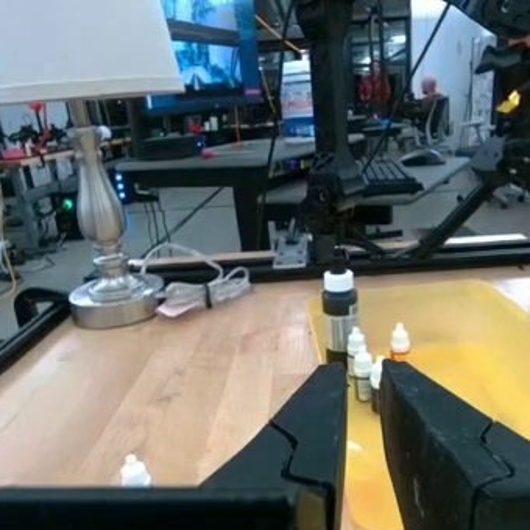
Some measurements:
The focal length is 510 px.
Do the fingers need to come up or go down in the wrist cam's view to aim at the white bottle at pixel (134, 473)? Down, in the image.
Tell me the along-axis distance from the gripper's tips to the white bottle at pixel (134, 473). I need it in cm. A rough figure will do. About 17 cm, forward only.
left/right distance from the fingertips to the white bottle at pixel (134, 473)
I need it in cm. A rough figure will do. About 13 cm left, I think.
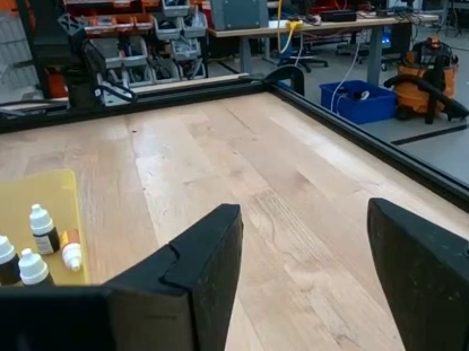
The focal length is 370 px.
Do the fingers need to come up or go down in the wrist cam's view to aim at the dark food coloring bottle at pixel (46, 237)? Down, in the image.
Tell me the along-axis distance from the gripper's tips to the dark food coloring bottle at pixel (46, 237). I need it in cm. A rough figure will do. About 17 cm, forward only.
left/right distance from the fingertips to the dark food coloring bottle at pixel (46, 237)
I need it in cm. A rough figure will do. About 21 cm left, I think.
